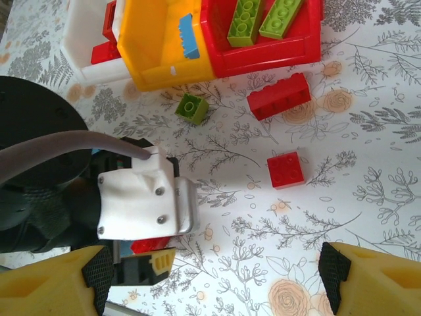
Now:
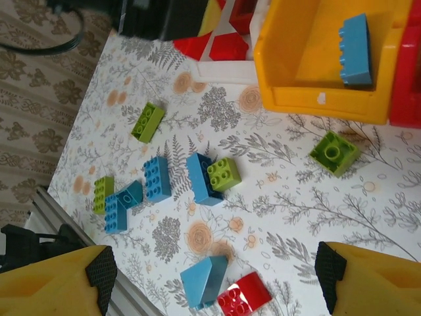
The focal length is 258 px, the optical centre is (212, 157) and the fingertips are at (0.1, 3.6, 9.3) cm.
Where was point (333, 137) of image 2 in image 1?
[188, 96]
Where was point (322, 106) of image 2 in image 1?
[175, 77]
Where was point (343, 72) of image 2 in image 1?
[185, 52]
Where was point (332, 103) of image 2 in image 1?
[180, 72]
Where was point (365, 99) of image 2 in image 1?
[196, 63]
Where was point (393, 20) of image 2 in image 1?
[194, 8]
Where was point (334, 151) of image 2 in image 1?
[190, 106]
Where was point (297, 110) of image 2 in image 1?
[162, 85]
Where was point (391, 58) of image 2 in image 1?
[198, 32]
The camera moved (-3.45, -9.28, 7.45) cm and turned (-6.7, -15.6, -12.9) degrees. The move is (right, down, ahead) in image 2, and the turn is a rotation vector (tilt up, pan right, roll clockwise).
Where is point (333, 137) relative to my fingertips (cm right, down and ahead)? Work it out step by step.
Same point in image 1: (188, 96)
Lens distortion: small
With the camera's turn undone = (188, 96) rotated by (6.7, 15.6, 12.9) degrees = (277, 66)
Shift in y = 66 - 137 = -71 px
Pixels from centre = 66 - 157 = -91 px
Depth = (focal length × move down - pixels from centre × move ahead) / shift = (258 × (-9.28) - (-91) × 7.45) / (-71) = (-2394.24 - (-677.95)) / (-71) = -1716.29 / (-71) = 24.2 cm
Right of the camera = (x - centre x) × depth / focal length = (333 - 212) × 24.2 / 258 = 11.3 cm
Down from the camera = (y - centre y) × depth / focal length = (137 - 157) × 24.2 / 258 = -1.9 cm
Offset = (right, down, depth) - fingertips = (11.3, -1.9, 24.2) - (0.1, 3.6, 9.3) = (11.2, -5.5, 14.9) cm
Between the fingers? no
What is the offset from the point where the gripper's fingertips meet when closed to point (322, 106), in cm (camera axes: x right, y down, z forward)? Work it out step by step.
Same point in image 1: (175, 77)
Lens distortion: small
With the camera's turn undone = (175, 77) rotated by (6.7, 15.6, 12.9) degrees = (269, 43)
Shift in y = 43 - 106 = -63 px
Pixels from centre = 43 - 157 = -114 px
Depth = (focal length × move down - pixels from centre × move ahead) / shift = (258 × (-9.28) - (-114) × 7.45) / (-63) = (-2394.24 - (-849.3)) / (-63) = -1544.94 / (-63) = 24.5 cm
Right of the camera = (x - centre x) × depth / focal length = (322 - 212) × 24.5 / 258 = 10.4 cm
Down from the camera = (y - centre y) × depth / focal length = (106 - 157) × 24.5 / 258 = -4.8 cm
Offset = (right, down, depth) - fingertips = (10.4, -4.8, 24.5) - (0.1, 3.6, 9.3) = (10.3, -8.4, 15.2) cm
Between the fingers? no
